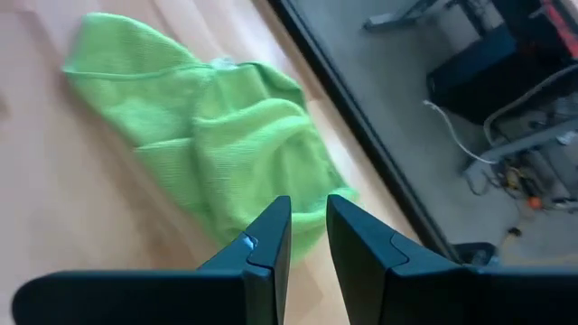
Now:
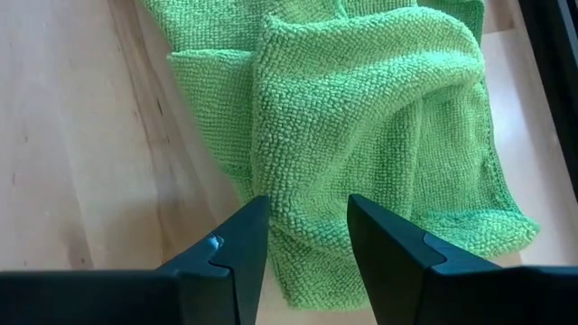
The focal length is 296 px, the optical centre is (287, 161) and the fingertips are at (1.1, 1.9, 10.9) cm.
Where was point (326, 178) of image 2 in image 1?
[251, 194]
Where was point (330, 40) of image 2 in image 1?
[232, 124]
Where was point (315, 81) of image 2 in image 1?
[230, 146]
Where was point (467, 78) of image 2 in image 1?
[304, 128]
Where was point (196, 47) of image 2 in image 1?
[153, 141]
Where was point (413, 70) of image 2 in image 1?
[276, 130]
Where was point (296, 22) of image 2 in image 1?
[210, 118]
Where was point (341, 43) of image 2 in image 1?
[238, 124]
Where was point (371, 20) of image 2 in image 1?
[249, 110]
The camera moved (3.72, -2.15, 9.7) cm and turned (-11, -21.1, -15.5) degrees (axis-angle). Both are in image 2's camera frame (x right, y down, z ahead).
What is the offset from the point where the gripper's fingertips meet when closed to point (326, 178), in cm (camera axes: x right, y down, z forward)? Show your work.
In image 1: (251, 194)
Lens distortion: small
With the camera's turn undone = (251, 194) rotated by (11, 21.1, 15.5) degrees = (361, 141)
Parallax in y = 141 - 178 = -37 px
Pixels from centre = 141 - 161 = -20 px
Depth = (focal length * move down - pixels from centre * move ahead) / parallax = (296 * (-2.15) - (-20) * 9.7) / (-37) = (-636.4 - (-194)) / (-37) = -442.4 / (-37) = 12.0 cm
Right of the camera = (x - centre x) * depth / focal length = (326 - 287) * 12.0 / 296 = 1.6 cm
Down from the camera = (y - centre y) * depth / focal length = (178 - 161) * 12.0 / 296 = 0.7 cm
From the fingertips = (right, down, depth) - fingertips = (1.6, 0.7, 12.0) - (1.1, 1.9, 10.9) = (0.5, -1.2, 1.1) cm
Between the fingers? maybe
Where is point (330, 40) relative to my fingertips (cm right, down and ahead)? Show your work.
In image 1: (232, 124)
Lens distortion: small
With the camera's turn undone = (232, 124) rotated by (11, 21.1, 15.5) degrees = (362, 65)
Parallax in x = 362 - 330 = 32 px
Pixels from centre = 362 - 287 = 75 px
Depth = (focal length * move right - pixels from centre * move ahead) / parallax = (296 * 3.72 - 75 * 9.7) / 32 = (1101.12 - 727.5) / 32 = 373.62 / 32 = 11.7 cm
Right of the camera = (x - centre x) * depth / focal length = (330 - 287) * 11.7 / 296 = 1.7 cm
Down from the camera = (y - centre y) * depth / focal length = (40 - 161) * 11.7 / 296 = -4.8 cm
From the fingertips = (right, down, depth) - fingertips = (1.7, -4.8, 11.7) - (1.1, 1.9, 10.9) = (0.6, -6.7, 0.8) cm
Between the fingers? no
